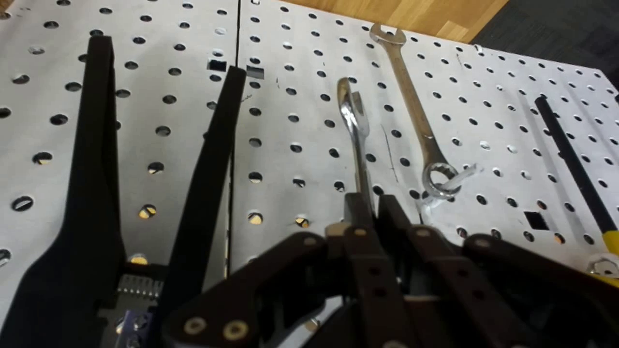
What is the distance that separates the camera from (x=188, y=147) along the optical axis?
19.4cm

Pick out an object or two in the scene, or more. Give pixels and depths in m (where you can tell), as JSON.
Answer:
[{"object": "peg board", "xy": [278, 159]}, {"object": "black handles", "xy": [91, 159], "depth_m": 0.152}, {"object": "wrench", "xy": [358, 145]}]

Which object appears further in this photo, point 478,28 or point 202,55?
point 478,28

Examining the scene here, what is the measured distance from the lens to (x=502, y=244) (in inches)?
4.67

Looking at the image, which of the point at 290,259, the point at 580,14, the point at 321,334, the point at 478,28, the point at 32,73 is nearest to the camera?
the point at 321,334

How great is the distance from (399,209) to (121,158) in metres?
0.136

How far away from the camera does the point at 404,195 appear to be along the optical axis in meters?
0.216

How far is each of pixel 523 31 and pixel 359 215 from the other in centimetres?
160.4

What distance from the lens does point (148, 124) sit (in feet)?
0.642

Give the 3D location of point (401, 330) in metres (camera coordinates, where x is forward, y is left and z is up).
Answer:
(0.074, -0.019, -0.032)

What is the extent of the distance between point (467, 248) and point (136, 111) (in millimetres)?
179

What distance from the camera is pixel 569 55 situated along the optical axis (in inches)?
58.91

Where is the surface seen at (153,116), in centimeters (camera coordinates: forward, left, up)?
(20.0, 8.7, 3.4)

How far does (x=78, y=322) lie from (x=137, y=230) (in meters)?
0.053

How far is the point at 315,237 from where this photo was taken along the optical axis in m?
0.120

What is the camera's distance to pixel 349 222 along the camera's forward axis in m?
0.149

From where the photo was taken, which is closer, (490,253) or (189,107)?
(490,253)

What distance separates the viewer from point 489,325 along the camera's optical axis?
76 mm
